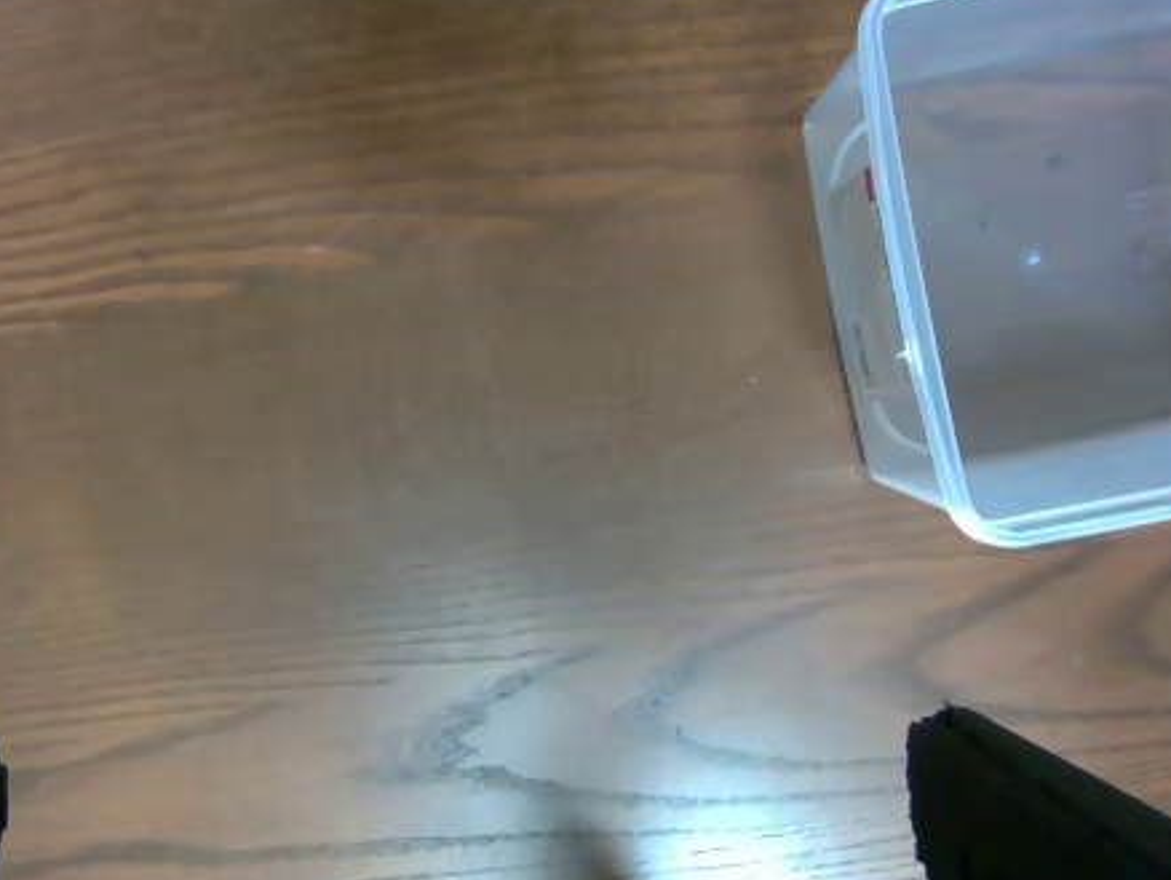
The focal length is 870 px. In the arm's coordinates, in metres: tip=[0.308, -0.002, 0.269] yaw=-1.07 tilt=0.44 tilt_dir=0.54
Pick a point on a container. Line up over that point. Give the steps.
Container: at (1076, 121)
Going straight down, the gripper lands at: (501, 519)
Gap right in the image ≈ 0.239 m
Gap up in the image ≈ 0.169 m
Image right, in the arm's axes = (cos(yaw), sin(yaw)) = (cos(-1.07), sin(-1.07)) = (0.480, -0.877)
Image up, in the arm's axes = (-sin(yaw), cos(yaw)) = (0.877, 0.480)
Move = gap right × image right + gap up × image up = 0.239 × (0.480, -0.877) + 0.169 × (0.877, 0.480) = (0.263, -0.128) m
New position = tip + move = (0.308, -0.002) + (0.263, -0.128) = (0.571, -0.130) m
Length of the move = √(0.263² + (-0.128)²) = 0.292 m
Lined up already (within 0.02 m)? 0.292 ≥ 0.02, so no
